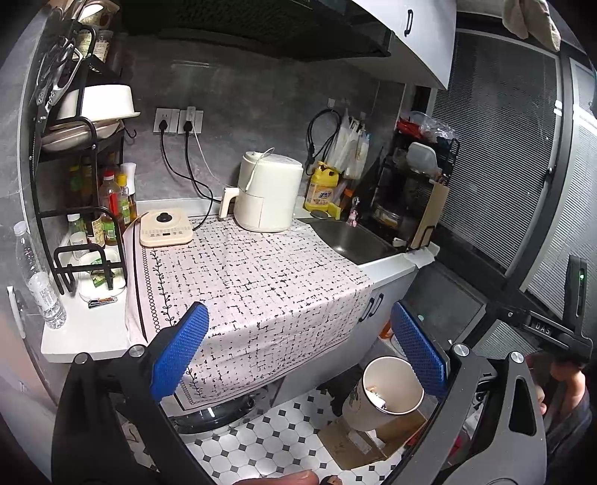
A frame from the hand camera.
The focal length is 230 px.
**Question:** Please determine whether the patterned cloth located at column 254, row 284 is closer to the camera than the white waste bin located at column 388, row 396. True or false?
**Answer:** true

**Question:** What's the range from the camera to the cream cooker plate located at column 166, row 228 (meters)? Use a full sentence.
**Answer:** The camera sees the cream cooker plate located at column 166, row 228 at a depth of 0.630m.

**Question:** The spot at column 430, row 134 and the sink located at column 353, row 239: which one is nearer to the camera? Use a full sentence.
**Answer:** Between the spot at column 430, row 134 and the sink located at column 353, row 239, the lens is nearest to the spot at column 430, row 134.

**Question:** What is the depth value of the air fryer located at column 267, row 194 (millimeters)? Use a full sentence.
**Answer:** The distance between the lens and the air fryer located at column 267, row 194 is 728mm.

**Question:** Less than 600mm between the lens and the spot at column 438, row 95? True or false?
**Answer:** false

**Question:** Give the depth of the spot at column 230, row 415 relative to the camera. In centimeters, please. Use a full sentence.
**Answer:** The spot at column 230, row 415 is at a depth of 66.9cm.

